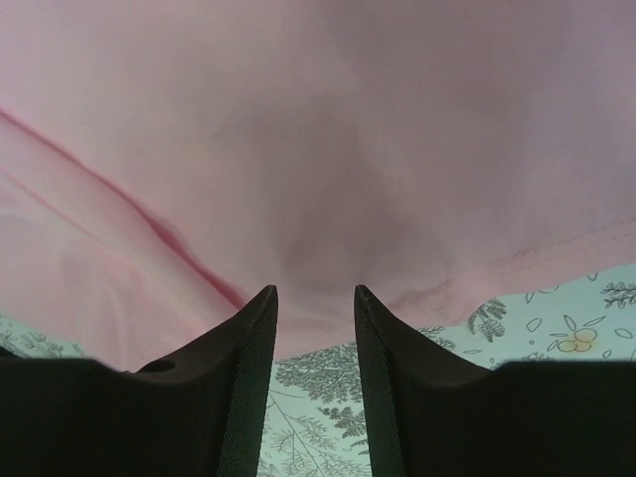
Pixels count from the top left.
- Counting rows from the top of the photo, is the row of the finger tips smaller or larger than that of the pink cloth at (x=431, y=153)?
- Larger
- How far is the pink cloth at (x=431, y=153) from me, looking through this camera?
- Approx. 5.1 inches
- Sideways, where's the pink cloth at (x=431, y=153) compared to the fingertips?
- Right: 1.5 inches
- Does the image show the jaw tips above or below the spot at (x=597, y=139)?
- Below
